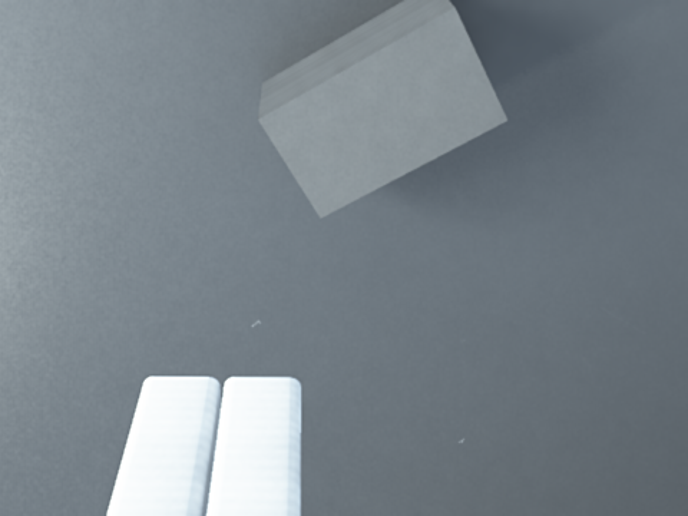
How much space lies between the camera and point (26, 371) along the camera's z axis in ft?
0.933

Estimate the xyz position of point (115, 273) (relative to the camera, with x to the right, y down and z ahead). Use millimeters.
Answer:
(-80, 5, 266)

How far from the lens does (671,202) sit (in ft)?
0.870

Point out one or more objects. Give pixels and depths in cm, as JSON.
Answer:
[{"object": "block", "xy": [379, 103], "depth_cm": 20.6}]

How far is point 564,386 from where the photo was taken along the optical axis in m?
0.301

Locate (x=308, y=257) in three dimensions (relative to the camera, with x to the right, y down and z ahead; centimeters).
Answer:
(-1.2, 0.0, 26.7)

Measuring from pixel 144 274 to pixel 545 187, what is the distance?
141 mm

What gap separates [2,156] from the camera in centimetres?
24.3

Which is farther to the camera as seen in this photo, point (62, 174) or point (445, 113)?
point (62, 174)

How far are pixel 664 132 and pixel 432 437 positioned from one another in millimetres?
144

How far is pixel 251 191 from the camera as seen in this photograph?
25.4 centimetres

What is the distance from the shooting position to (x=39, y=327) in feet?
0.903

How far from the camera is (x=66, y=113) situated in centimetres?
23.8

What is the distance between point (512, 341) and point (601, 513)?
0.104 meters

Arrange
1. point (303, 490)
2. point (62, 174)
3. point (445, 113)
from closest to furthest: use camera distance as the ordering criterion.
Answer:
point (445, 113) → point (62, 174) → point (303, 490)

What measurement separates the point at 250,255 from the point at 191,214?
0.025 metres

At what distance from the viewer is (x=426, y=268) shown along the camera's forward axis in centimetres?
27.2
